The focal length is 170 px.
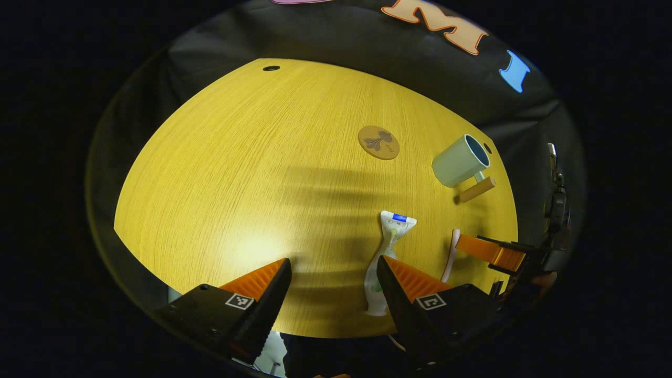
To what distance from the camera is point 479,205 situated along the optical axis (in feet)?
0.91

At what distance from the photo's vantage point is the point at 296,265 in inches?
6.69

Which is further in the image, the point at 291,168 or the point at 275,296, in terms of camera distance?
the point at 291,168

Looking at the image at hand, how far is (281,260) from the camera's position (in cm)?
13.7

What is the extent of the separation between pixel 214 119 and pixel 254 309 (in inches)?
12.11

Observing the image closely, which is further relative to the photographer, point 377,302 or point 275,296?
point 377,302

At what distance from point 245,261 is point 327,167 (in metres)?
0.17

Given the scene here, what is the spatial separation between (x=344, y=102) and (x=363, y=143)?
124 millimetres

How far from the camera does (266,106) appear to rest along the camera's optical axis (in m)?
0.24

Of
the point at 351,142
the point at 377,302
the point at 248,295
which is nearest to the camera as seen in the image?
the point at 248,295

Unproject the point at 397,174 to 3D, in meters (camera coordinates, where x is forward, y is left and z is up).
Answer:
(0.252, -0.098, 0.033)

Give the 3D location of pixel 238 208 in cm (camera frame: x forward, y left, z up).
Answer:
(17.9, 11.8, -2.1)

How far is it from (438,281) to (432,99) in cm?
64.4

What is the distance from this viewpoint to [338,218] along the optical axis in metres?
0.20

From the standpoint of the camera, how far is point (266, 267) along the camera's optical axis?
12.0cm

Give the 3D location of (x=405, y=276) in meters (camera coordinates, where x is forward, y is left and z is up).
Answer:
(0.106, -0.054, -0.073)

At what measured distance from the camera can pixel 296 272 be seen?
0.546ft

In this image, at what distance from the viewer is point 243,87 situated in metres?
0.25

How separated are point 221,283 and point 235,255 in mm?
47

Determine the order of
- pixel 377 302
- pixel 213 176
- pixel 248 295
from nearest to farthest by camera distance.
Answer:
pixel 248 295 < pixel 377 302 < pixel 213 176

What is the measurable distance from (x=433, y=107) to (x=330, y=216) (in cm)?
50.1

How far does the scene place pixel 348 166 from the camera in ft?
0.77
